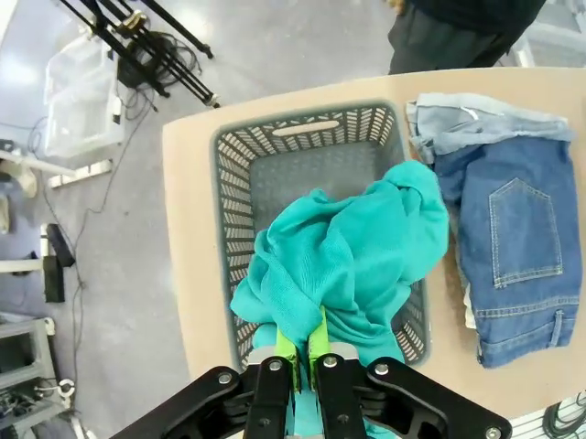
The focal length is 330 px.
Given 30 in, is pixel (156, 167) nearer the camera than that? no
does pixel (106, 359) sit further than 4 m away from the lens no
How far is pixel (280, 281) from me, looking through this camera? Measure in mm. Close to 139 mm.
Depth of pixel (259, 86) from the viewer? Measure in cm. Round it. Estimated at 143 cm.
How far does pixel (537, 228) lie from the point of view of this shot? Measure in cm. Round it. Maybe 37 cm.
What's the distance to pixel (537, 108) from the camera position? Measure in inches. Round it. The camera is 17 in from pixel (537, 108).
